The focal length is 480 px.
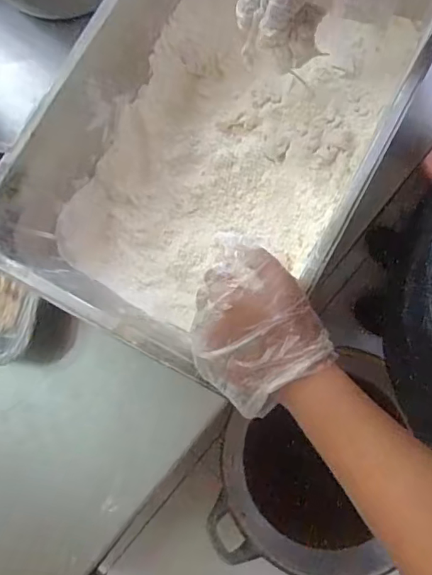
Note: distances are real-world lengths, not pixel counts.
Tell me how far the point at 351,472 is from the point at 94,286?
343mm

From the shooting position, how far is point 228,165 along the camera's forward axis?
57.8cm

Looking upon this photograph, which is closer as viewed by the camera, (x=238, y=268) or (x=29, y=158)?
(x=238, y=268)

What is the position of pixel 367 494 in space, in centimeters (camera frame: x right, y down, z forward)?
(11.6, 15.4, 35.2)

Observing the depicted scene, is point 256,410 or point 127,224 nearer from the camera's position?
point 256,410

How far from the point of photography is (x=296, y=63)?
49.7 cm

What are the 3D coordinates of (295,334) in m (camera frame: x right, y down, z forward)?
(0.071, 0.039, 0.401)

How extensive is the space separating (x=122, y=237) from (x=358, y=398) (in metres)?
0.35

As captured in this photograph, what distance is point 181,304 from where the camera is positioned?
58.7 cm

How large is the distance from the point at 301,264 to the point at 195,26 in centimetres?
33.9

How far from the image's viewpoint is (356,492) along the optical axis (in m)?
0.35

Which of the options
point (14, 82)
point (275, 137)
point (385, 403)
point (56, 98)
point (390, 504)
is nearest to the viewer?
point (390, 504)

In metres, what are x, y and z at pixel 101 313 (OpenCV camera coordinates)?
(-0.103, 0.023, 0.480)

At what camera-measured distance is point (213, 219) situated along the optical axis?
0.60 meters

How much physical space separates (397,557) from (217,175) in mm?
433

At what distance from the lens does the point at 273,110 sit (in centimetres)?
58.4

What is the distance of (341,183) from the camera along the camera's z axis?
0.54 metres

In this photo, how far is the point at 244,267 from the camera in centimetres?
42.3

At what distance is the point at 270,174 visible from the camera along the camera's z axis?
57.6 centimetres

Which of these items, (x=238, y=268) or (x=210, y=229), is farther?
(x=210, y=229)

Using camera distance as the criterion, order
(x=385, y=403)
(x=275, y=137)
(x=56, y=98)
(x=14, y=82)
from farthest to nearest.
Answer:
1. (x=14, y=82)
2. (x=275, y=137)
3. (x=56, y=98)
4. (x=385, y=403)

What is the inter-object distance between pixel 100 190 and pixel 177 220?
99mm

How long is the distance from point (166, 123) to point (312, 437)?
43.5 cm
